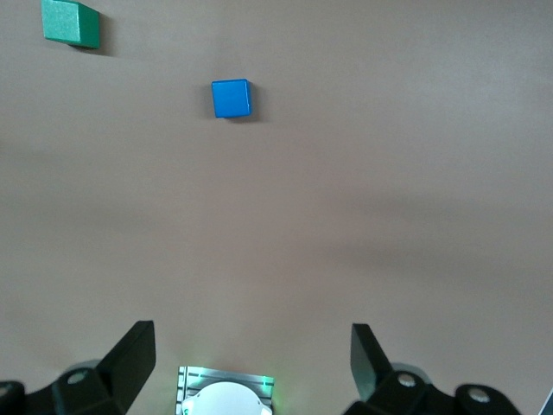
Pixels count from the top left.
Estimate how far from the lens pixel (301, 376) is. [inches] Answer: about 26.9 in
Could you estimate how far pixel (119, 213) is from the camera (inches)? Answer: about 22.6 in
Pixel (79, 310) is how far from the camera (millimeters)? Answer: about 635 mm
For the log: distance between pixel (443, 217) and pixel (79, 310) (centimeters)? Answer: about 69.4 cm
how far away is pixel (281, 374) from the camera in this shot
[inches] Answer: about 26.8 in
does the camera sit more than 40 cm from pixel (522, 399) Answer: yes
